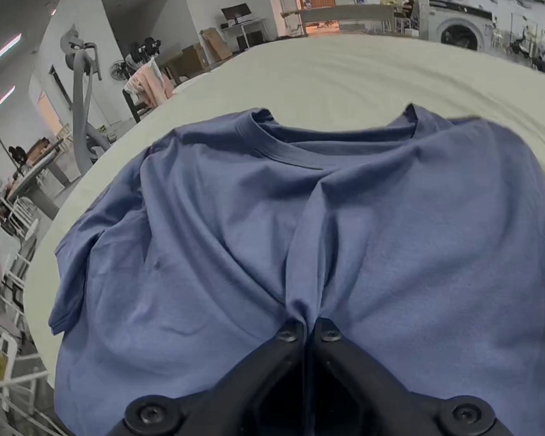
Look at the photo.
- the spot at pixel 364,216 z-depth: 17.0 centimeters
- the spot at pixel 213,280 range from camera: 18.2 centimeters
- which nearer the spot at pixel 244,306 vs the spot at pixel 214,39: the spot at pixel 244,306
- depth at the spot at pixel 360,32: 393.2 centimeters
- nearest pick (the spot at pixel 137,145, the spot at pixel 429,119): the spot at pixel 429,119
- the spot at pixel 213,280 → the spot at pixel 429,119 length: 25.5 centimeters
